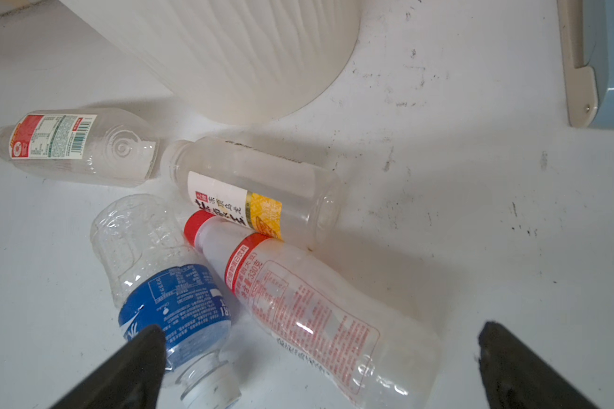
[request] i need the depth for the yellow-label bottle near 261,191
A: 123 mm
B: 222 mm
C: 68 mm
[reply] B
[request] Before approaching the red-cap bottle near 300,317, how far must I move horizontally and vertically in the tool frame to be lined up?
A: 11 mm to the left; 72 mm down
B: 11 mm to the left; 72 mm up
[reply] A
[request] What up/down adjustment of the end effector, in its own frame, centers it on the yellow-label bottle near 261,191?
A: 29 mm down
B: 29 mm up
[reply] A
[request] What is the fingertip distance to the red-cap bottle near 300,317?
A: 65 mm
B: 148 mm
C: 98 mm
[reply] C
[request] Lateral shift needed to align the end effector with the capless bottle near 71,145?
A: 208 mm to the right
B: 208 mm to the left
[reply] B
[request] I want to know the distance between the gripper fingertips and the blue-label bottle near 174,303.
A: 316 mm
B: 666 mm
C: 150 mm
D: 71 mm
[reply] C
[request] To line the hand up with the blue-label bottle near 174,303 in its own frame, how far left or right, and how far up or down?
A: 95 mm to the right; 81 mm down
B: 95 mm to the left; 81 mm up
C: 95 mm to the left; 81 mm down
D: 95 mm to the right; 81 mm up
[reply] C
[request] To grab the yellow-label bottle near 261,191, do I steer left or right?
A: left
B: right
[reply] A
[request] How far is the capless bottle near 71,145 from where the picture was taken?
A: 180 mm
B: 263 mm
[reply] B
